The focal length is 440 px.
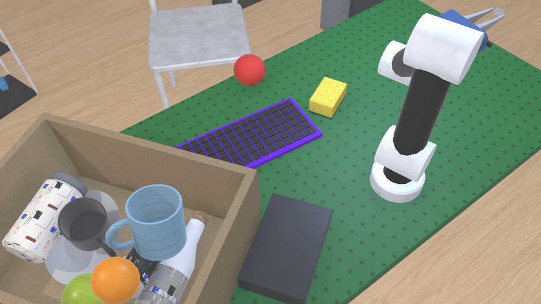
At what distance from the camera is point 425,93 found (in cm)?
65.8

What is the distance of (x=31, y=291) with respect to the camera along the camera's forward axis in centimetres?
74.4

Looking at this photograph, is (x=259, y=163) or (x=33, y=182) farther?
(x=259, y=163)

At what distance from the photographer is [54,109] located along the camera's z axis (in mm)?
2354

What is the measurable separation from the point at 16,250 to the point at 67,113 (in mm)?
1823

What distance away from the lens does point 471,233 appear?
6.013 ft

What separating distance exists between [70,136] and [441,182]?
69.5 centimetres

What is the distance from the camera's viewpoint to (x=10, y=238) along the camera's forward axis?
68.1 cm

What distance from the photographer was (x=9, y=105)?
2361mm

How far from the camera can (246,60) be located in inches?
39.65

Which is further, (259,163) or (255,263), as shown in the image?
(259,163)

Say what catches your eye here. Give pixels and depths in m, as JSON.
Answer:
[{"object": "sponge", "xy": [327, 98], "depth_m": 0.963}, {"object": "box", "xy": [285, 250], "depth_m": 0.742}, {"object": "keyboard", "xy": [257, 136], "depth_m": 0.933}, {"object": "bottle", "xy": [175, 268], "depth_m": 0.703}]

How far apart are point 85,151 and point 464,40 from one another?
64.9 cm

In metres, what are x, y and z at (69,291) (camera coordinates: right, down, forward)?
(-0.301, 0.210, 0.664)

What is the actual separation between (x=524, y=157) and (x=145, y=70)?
210.2 cm

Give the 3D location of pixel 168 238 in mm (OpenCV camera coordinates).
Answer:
(-146, 125, 636)

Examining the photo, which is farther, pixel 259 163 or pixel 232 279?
pixel 259 163

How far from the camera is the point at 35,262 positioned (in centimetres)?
71.3
